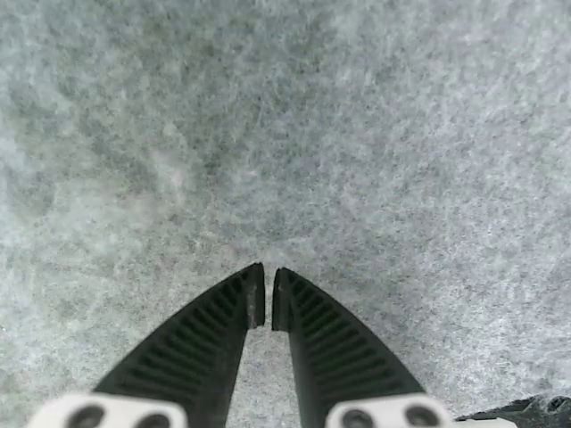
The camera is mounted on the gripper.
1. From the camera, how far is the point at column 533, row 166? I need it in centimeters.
14.1 cm
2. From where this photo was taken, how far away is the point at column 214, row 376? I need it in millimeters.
88 mm
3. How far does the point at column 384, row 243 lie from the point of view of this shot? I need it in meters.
0.157 m
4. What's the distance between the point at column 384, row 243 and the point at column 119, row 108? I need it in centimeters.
10.8 cm
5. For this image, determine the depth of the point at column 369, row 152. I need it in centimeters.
14.1 cm
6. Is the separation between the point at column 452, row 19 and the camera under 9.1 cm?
no
